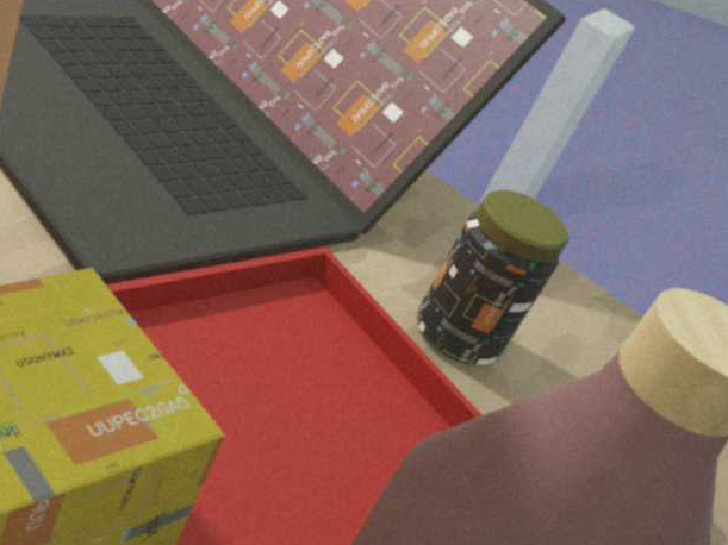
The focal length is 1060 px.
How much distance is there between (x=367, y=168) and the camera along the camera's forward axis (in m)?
0.81

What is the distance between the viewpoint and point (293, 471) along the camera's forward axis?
586 mm

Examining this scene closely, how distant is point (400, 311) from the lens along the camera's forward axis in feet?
2.48

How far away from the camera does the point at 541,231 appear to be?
2.258ft

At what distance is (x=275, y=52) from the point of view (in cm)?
87.3

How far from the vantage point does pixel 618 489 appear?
23.2 centimetres

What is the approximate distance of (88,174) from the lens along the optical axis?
0.71m

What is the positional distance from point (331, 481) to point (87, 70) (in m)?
0.41

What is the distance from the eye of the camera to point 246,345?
2.145 ft

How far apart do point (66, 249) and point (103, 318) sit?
1.166 ft

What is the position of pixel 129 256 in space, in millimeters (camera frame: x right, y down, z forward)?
(-148, -10, 663)

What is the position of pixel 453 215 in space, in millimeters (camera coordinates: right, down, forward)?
(75, -48, 895)

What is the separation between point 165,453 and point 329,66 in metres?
0.60

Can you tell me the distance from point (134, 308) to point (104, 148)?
0.538 feet

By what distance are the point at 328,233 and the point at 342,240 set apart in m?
0.02

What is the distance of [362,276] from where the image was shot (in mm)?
770

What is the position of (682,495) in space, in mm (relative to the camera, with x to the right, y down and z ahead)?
(70, 49, 234)
